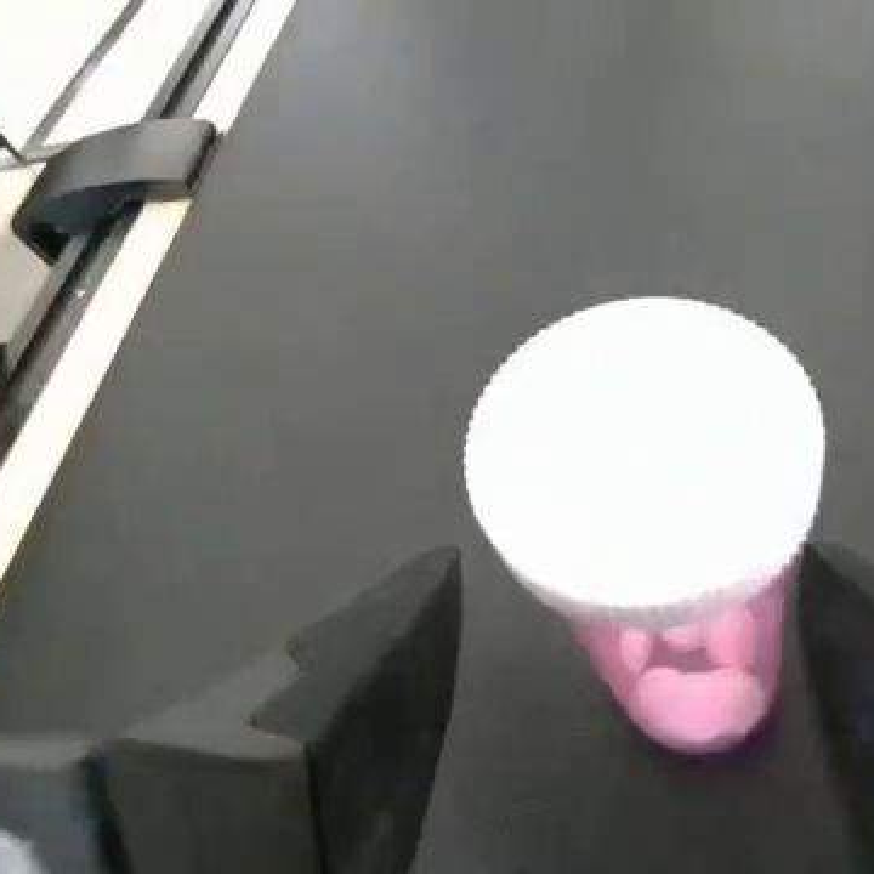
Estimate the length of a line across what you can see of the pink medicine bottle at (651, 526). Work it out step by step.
Actual span ≈ 2.6 cm
Edge pixels: (552, 606), (815, 396)
Span in pixels = sqrt((815 - 552)^2 + (606 - 396)^2) = 337 px
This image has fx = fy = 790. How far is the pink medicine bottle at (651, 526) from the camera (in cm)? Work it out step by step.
Depth = focal length * actual span / span in pixels = 790 * 2.6 / 337 = 6.1 cm
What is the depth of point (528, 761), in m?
0.11
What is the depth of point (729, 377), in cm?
6.2
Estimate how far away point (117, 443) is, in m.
0.16
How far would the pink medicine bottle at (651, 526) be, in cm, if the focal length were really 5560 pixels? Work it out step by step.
Depth = focal length * actual span / span in pixels = 5560 * 2.6 / 337 = 42.9 cm
